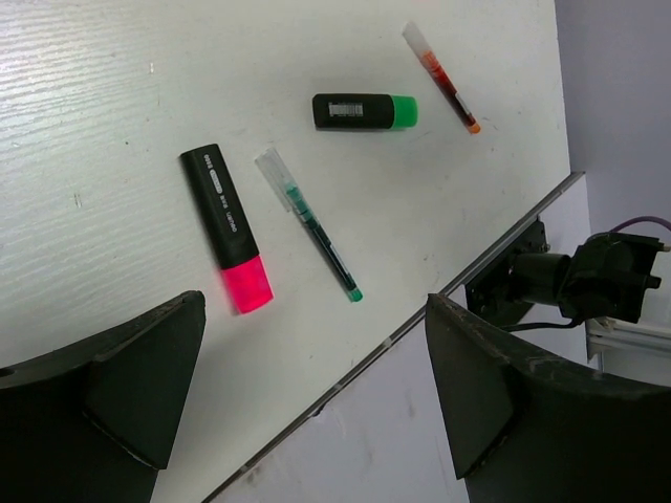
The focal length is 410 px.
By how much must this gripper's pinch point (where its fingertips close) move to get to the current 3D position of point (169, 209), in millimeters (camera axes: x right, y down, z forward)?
(-86, -44, 88)

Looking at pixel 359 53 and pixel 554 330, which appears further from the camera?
pixel 554 330

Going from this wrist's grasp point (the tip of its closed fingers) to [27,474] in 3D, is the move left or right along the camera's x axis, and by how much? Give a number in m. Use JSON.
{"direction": "left", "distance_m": 0.044}

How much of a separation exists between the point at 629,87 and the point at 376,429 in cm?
59.1

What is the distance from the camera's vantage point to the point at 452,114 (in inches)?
16.42

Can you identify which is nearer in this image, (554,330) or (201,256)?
(201,256)

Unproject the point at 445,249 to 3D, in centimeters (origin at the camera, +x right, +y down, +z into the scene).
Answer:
(12.2, -0.6, 42.6)

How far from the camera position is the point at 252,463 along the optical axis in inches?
11.42

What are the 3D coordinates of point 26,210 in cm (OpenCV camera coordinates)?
(-14.3, -2.2, 19.3)

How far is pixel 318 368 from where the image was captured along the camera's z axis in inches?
12.74

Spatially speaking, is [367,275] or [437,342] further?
[367,275]

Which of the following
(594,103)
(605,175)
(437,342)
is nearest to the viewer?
(437,342)

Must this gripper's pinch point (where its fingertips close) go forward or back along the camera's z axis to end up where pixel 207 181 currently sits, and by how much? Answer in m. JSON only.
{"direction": "forward", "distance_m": 0.090}

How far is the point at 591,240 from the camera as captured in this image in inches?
17.19

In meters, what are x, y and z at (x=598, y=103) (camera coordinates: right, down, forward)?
(0.407, -0.229, 0.612)

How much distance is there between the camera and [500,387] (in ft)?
0.276

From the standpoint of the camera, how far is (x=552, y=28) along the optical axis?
55.9 cm

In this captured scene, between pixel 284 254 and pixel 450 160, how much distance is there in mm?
223

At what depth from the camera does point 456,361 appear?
0.371 ft

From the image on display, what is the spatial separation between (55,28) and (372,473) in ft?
1.293

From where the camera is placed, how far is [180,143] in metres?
0.239

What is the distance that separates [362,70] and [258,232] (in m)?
0.161

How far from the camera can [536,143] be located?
0.551 meters

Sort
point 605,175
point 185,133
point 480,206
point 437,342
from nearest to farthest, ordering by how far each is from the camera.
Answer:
point 437,342, point 185,133, point 480,206, point 605,175

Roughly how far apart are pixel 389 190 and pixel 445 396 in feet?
0.849

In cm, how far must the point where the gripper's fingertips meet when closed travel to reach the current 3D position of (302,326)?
16.5

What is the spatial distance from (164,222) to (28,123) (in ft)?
0.255
